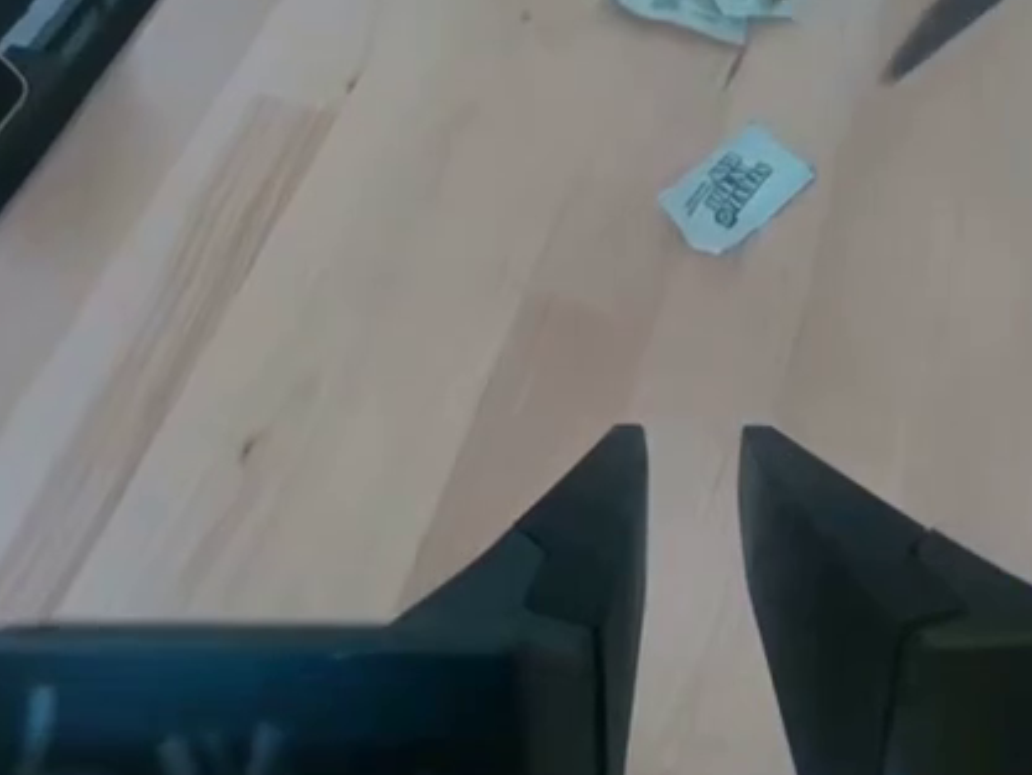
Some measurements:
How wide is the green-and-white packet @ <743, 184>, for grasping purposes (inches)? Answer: 1.3 in
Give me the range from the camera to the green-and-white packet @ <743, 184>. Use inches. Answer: 12.0 in
